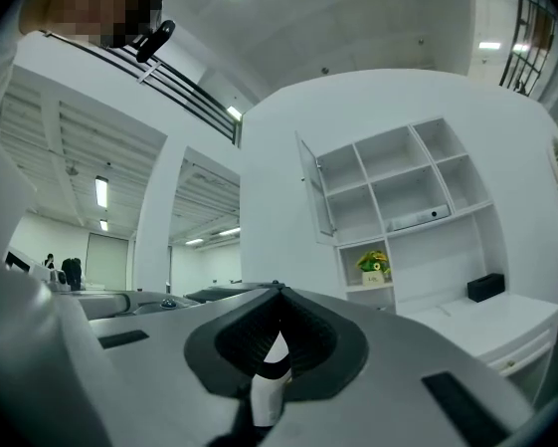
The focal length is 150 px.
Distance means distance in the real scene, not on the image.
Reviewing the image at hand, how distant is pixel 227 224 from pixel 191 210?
0.993 m

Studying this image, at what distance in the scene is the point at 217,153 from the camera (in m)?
1.569

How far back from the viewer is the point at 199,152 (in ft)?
4.469

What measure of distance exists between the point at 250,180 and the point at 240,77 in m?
2.855

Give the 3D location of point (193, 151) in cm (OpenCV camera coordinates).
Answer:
(-88.1, -72.6, 132.1)

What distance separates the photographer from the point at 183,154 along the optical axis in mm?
1196

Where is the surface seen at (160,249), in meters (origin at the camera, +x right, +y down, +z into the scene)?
(-0.880, 0.203, 0.949)

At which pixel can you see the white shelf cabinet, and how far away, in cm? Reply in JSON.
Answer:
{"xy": [399, 199], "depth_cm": 86.3}

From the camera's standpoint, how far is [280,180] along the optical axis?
1.478 m

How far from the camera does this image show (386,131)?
0.755m

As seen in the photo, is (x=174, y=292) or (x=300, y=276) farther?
(x=174, y=292)

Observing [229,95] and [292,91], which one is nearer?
[292,91]

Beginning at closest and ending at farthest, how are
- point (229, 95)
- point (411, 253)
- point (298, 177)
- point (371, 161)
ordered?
point (411, 253), point (371, 161), point (298, 177), point (229, 95)

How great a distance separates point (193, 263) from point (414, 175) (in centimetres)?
695.2

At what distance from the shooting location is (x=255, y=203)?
5.297 feet

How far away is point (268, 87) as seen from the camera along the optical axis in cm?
351.2

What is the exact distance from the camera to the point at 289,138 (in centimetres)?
152.3

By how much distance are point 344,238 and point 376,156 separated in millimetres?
691
